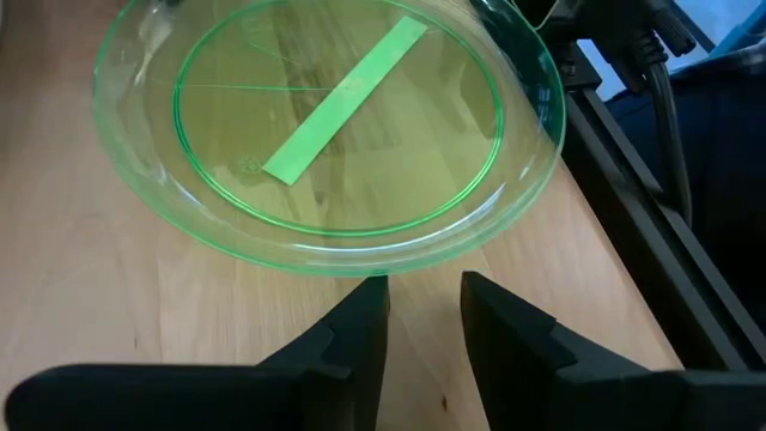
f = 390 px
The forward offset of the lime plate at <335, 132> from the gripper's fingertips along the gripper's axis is 40 millimeters.
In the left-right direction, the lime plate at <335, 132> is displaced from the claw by 28 millimeters left.
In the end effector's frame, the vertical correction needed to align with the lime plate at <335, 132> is 38 millimeters up.
